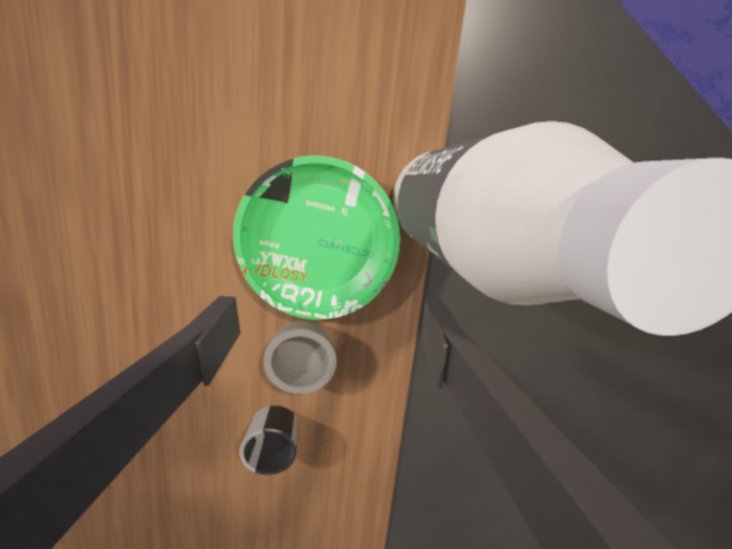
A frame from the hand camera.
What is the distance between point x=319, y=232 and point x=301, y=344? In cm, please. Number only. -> 7.1
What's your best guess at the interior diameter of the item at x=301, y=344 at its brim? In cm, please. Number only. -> 3.3
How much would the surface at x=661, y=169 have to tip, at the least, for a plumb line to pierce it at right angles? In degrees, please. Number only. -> 90
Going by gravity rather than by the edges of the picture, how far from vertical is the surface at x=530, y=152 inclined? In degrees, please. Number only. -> 25
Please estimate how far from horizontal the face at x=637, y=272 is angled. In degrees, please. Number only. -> 0
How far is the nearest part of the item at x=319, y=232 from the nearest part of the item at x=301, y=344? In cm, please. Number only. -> 0.5
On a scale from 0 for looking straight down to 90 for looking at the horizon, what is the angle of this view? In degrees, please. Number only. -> 17
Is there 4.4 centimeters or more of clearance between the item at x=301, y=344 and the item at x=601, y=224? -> yes
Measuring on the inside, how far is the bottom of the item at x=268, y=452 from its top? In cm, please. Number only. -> 2.0
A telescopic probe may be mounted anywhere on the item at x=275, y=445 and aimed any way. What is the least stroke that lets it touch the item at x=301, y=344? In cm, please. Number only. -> 2.5
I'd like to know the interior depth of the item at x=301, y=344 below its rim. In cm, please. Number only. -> 1.5
